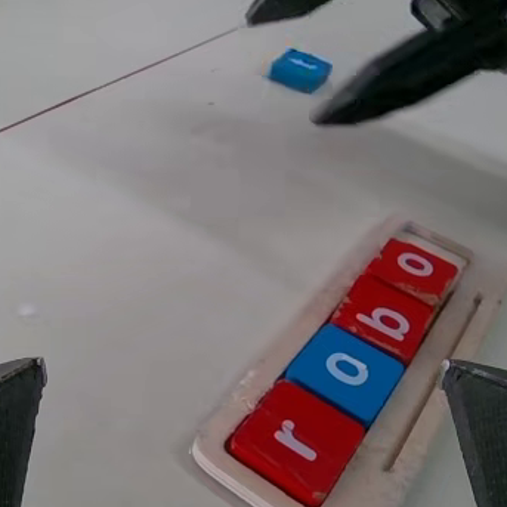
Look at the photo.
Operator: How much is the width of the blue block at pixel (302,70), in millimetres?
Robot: Around 35 mm, I'd say.
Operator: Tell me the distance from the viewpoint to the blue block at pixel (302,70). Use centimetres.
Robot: Around 34.9 cm.
